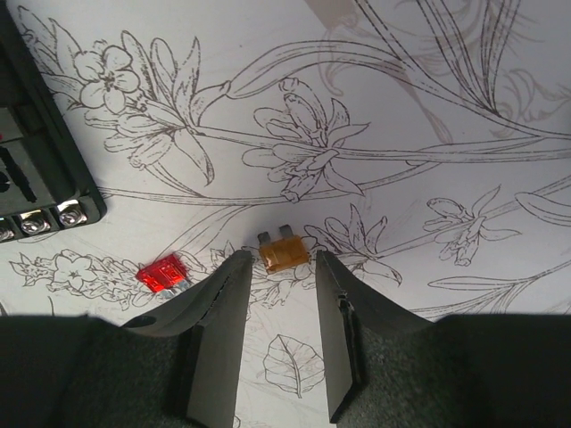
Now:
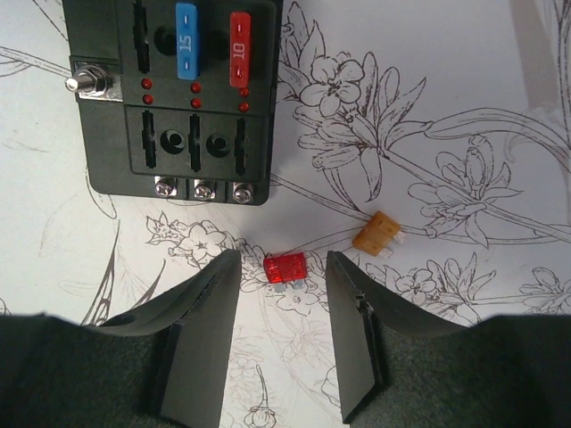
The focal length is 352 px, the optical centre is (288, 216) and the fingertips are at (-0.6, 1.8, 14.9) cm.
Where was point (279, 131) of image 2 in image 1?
[81, 143]
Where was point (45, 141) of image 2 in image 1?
out of view
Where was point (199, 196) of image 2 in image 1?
[29, 231]
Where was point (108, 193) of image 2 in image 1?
out of view
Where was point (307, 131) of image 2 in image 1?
[108, 134]
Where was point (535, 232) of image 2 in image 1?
[408, 162]
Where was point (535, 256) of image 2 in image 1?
[422, 188]
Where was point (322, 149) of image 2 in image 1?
[132, 147]
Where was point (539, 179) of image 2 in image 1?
[382, 104]
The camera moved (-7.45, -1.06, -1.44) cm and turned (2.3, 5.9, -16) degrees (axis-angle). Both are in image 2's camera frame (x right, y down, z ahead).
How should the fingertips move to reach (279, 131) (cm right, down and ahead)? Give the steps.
In image 1: (81, 143)
Lens distortion: small
Corrected for the turn = (81, 143) rotated by (-2.3, -5.9, 16) degrees = (61, 91)
Disparity in x = 61 - 279 = -218 px
Pixels from centre = 61 - 288 = -227 px
Depth = (focal length * move right - pixels from centre * move ahead) / disparity = (352 * (-7.45) - (-227) * (-1.44)) / (-218) = (-2622.4 - 326.88) / (-218) = -2949.28 / (-218) = 13.5 cm
Right of the camera = (x - centre x) * depth / focal length = (279 - 288) * 13.5 / 352 = -0.3 cm
Down from the camera = (y - centre y) * depth / focal length = (131 - 216) * 13.5 / 352 = -3.3 cm
From the fingertips = (right, down, depth) - fingertips = (-0.3, -3.3, 13.5) - (-0.6, 1.8, 14.9) = (0.3, -5.1, -1.4) cm
Would the fingertips close on that exact spot? no
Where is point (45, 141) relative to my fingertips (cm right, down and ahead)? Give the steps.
In image 1: out of view, so can't triangulate
Estimated depth ≈ 13.4 cm
Right of the camera ≈ -9.4 cm
Down from the camera ≈ -2.9 cm
From the fingertips = (right, down, depth) - fingertips = (-9.4, -2.9, 13.4) - (-0.6, 1.8, 14.9) = (-8.8, -4.7, -1.5) cm
Would the fingertips close on that exact spot? no
